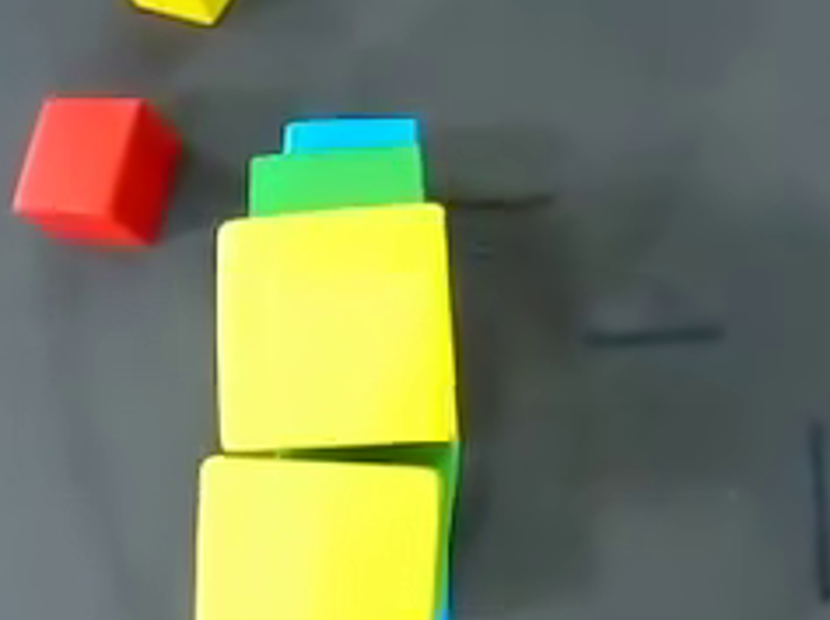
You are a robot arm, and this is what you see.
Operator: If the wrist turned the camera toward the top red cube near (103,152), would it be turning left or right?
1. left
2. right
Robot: 1.
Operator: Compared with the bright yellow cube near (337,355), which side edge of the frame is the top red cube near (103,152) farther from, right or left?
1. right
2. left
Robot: 1.
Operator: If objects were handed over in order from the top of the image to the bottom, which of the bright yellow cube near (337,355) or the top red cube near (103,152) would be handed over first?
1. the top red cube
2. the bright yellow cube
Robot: 1.
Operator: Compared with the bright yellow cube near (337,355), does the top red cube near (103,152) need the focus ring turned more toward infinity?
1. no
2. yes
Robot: 2.
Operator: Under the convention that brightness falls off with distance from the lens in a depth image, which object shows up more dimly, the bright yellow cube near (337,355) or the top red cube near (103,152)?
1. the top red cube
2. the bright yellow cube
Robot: 1.
